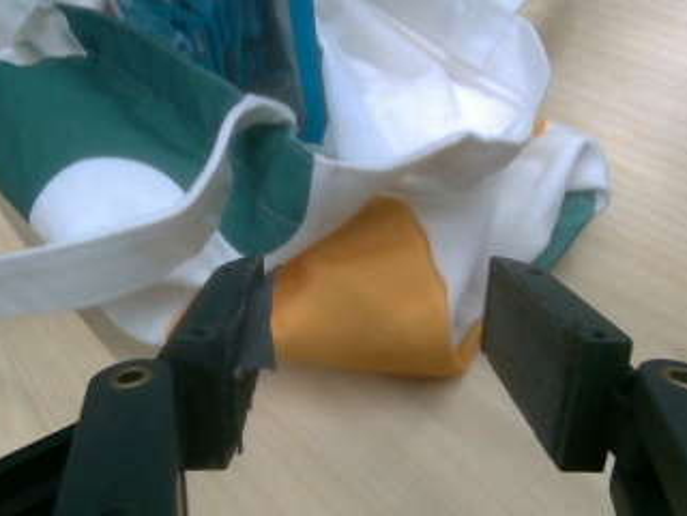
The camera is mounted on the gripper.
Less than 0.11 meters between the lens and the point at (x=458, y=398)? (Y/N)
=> N
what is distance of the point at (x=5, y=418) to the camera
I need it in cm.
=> The distance from the camera to the point at (x=5, y=418) is 18 centimeters.
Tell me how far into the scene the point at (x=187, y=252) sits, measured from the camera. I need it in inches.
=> Seen from the camera, the point at (x=187, y=252) lies at a depth of 6 inches.
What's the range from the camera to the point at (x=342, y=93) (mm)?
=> The camera is separated from the point at (x=342, y=93) by 220 millimeters.
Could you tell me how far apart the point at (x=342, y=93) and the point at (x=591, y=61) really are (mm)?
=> The straight-line distance between the point at (x=342, y=93) and the point at (x=591, y=61) is 171 millimeters.
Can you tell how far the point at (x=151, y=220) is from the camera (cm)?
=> The point at (x=151, y=220) has a depth from the camera of 13 centimeters.
